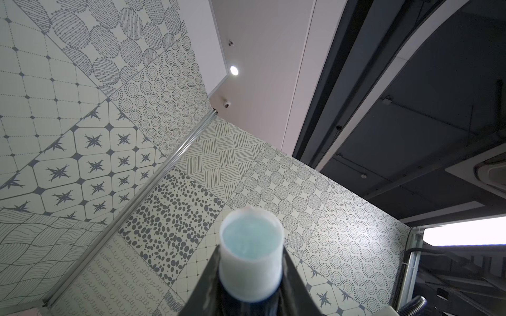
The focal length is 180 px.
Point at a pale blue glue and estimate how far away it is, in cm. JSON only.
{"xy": [252, 237], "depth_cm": 6.6}
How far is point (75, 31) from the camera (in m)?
0.39
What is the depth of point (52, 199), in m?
0.51
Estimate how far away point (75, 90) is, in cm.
44.2
